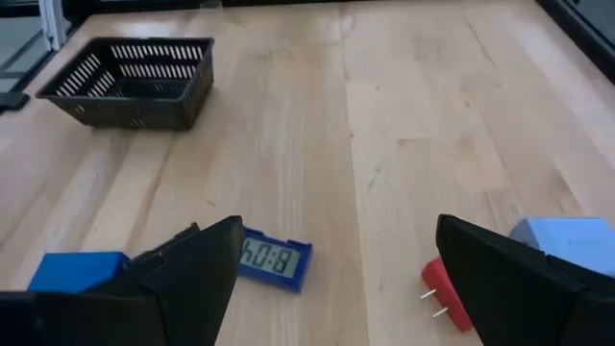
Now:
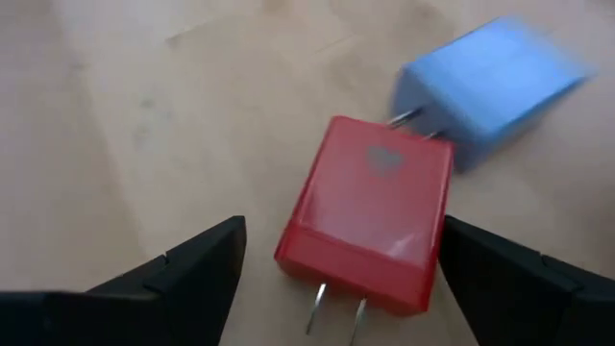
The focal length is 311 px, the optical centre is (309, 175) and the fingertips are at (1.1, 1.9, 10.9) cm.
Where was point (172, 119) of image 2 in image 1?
[387, 184]
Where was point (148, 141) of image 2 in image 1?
[373, 190]
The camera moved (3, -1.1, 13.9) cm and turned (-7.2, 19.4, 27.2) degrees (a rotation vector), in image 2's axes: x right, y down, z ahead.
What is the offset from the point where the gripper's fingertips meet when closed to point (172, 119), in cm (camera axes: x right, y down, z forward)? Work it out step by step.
Match in image 1: (387, 184)
Lens distortion: small
With the camera's turn undone = (387, 184) rotated by (7.2, -19.4, -27.2) degrees = (270, 135)
Disparity in x = 270 - 172 = 98 px
Pixels from centre = 270 - 309 = -39 px
Depth = (focal length * move right - pixels from centre * move ahead) / disparity = (311 * 3 - (-39) * 13.9) / 98 = (933 - (-542.1)) / 98 = 1475.1 / 98 = 15.1 cm
Right of the camera = (x - centre x) * depth / focal length = (172 - 309) * 15.1 / 311 = -6.7 cm
Down from the camera = (y - centre y) * depth / focal length = (119 - 175) * 15.1 / 311 = -2.7 cm
Offset = (right, down, depth) - fingertips = (-6.7, -2.7, 15.1) - (1.1, 1.9, 10.9) = (-7.8, -4.6, 4.2) cm
Between the fingers? no
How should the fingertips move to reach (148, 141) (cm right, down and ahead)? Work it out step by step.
Match in image 1: (373, 190)
Lens distortion: small
With the camera's turn undone = (373, 190) rotated by (7.2, -19.4, -27.2) degrees = (261, 146)
Disparity in x = 261 - 148 = 113 px
Pixels from centre = 261 - 309 = -48 px
Depth = (focal length * move right - pixels from centre * move ahead) / disparity = (311 * 3 - (-48) * 13.9) / 113 = (933 - (-667.2)) / 113 = 1600.2 / 113 = 14.2 cm
Right of the camera = (x - centre x) * depth / focal length = (148 - 309) * 14.2 / 311 = -7.4 cm
Down from the camera = (y - centre y) * depth / focal length = (141 - 175) * 14.2 / 311 = -1.6 cm
Offset = (right, down, depth) - fingertips = (-7.4, -1.6, 14.2) - (1.1, 1.9, 10.9) = (-8.5, -3.5, 3.3) cm
Between the fingers? no
